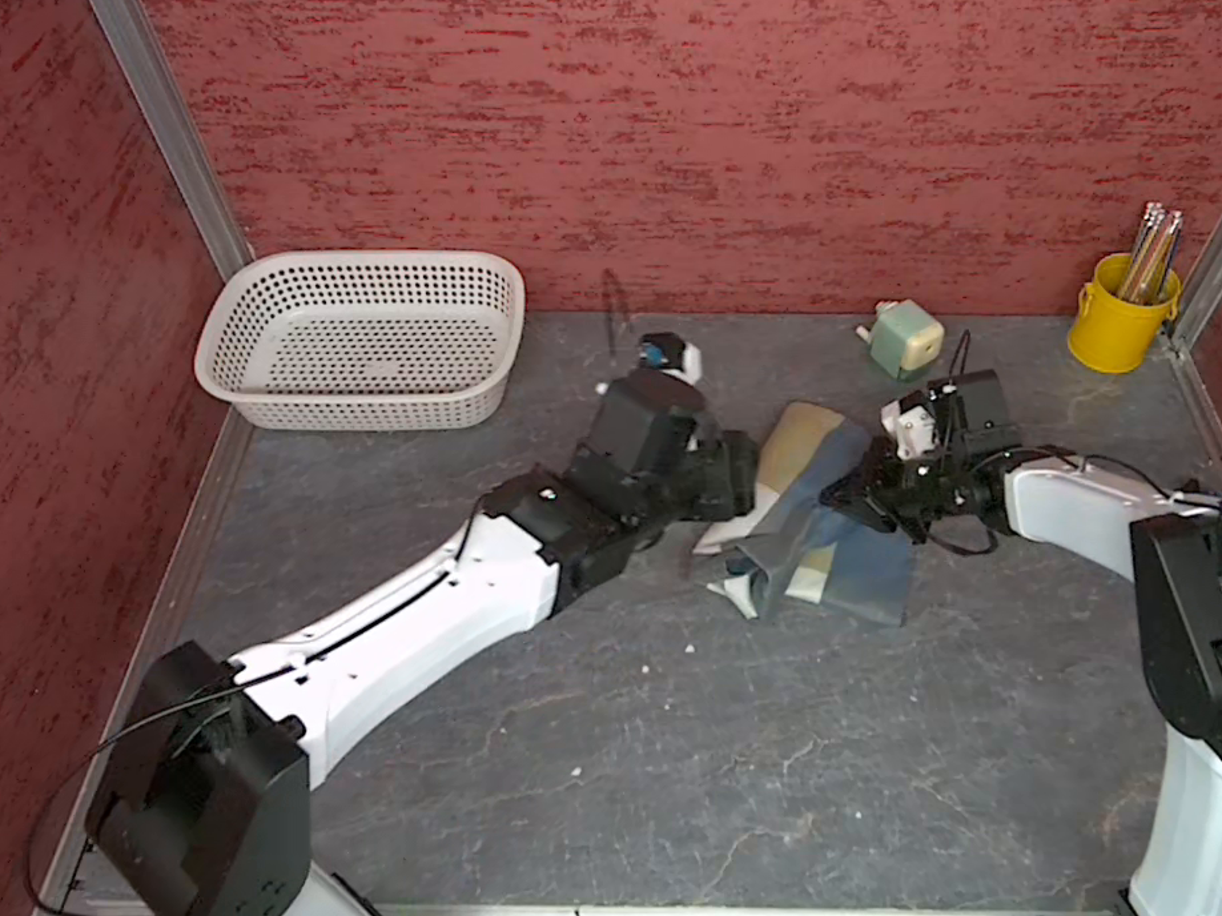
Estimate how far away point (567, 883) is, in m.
0.81
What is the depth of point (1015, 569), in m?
1.02
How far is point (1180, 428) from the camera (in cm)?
114.3
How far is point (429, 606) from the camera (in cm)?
51.9
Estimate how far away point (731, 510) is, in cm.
73.6
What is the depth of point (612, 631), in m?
0.96
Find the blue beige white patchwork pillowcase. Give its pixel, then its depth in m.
(788, 543), 0.935 m
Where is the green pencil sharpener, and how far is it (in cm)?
(903, 340), 112.3 cm
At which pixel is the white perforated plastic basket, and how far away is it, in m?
(411, 336), 1.211 m
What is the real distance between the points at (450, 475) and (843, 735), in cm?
50.5
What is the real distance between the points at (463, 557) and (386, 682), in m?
0.09
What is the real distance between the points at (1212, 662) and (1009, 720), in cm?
40.9
